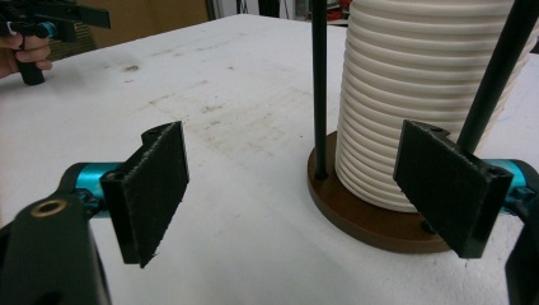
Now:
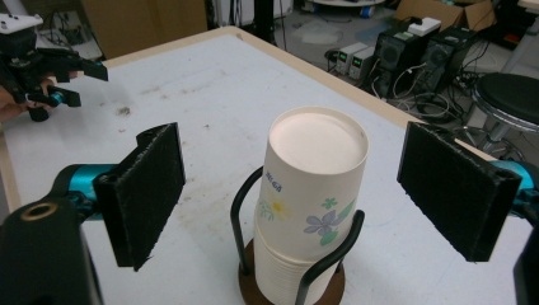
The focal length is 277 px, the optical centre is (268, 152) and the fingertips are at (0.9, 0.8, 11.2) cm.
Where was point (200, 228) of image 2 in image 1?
[237, 146]
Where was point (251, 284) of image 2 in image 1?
[333, 187]
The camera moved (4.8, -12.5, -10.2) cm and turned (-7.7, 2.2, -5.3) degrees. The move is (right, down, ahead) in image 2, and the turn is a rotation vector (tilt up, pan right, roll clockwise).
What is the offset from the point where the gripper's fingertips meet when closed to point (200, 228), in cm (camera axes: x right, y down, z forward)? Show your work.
In image 1: (237, 146)
Lens distortion: small
With the camera's turn undone = (237, 146) rotated by (7.7, -2.2, 5.3) degrees = (228, 105)
Parallax in y = 105 - 228 = -123 px
Pixels from centre = 105 - 152 = -47 px
Depth = (focal length · move down - pixels from centre · move ahead) / parallax = (277 · (-12.5) - (-47) · (-10.2)) / (-123) = (-3462.5 - 479.4) / (-123) = -3941.9 / (-123) = 32.0 cm
Right of the camera = (x - centre x) · depth / focal length = (200 - 268) · 32.0 / 277 = -7.9 cm
Down from the camera = (y - centre y) · depth / focal length = (228 - 152) · 32.0 / 277 = 8.8 cm
From the fingertips = (right, down, depth) - fingertips = (-7.9, 8.8, 32.0) - (0.9, 0.8, 11.2) = (-8.8, 8.0, 20.8) cm
Between the fingers? no
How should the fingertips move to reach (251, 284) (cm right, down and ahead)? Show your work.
In image 1: (333, 187)
Lens distortion: small
With the camera's turn undone = (333, 187) rotated by (7.7, -2.2, 5.3) degrees = (320, 155)
Parallax in y = 155 - 284 = -129 px
Pixels from centre = 155 - 152 = 3 px
Depth = (focal length · move down - pixels from centre · move ahead) / parallax = (277 · (-12.5) - 3 · (-10.2)) / (-129) = (-3462.5 - (-30.6)) / (-129) = -3431.9 / (-129) = 26.6 cm
Right of the camera = (x - centre x) · depth / focal length = (251 - 268) · 26.6 / 277 = -1.6 cm
Down from the camera = (y - centre y) · depth / focal length = (284 - 152) · 26.6 / 277 = 12.7 cm
From the fingertips = (right, down, depth) - fingertips = (-1.6, 12.7, 26.6) - (0.9, 0.8, 11.2) = (-2.5, 11.9, 15.4) cm
Between the fingers? no
